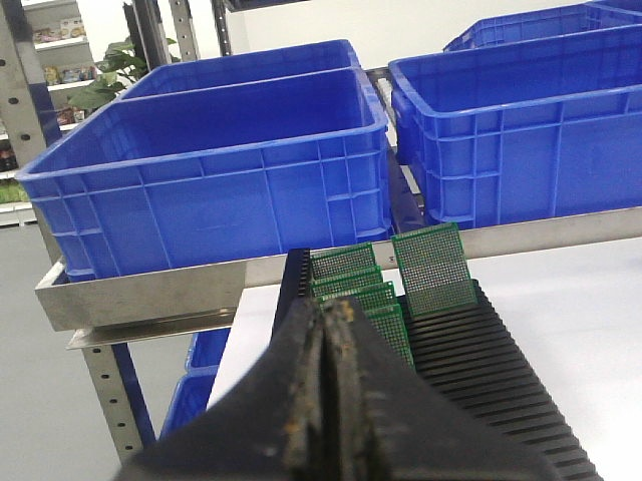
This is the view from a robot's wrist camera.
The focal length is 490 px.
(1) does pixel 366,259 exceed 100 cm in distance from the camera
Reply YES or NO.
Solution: NO
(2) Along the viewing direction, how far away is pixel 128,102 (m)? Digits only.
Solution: 0.814
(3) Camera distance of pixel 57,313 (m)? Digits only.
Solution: 0.614
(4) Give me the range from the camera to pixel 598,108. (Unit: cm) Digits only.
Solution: 53.1
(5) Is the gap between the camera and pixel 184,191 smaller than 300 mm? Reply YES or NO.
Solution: NO
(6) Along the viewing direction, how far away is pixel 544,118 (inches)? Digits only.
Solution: 21.0
